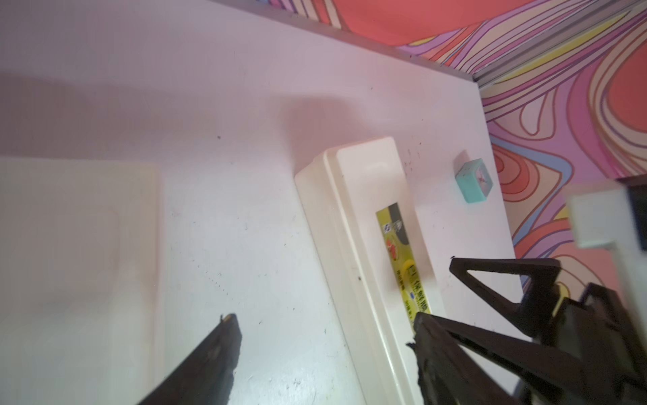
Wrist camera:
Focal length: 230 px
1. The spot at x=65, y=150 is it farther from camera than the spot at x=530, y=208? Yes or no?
no
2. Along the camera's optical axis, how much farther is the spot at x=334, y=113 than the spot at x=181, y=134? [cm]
9.7
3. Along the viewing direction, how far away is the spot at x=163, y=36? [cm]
21.6
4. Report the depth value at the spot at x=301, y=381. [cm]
23.0
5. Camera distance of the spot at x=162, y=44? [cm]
21.4
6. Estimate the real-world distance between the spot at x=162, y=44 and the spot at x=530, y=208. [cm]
72.1
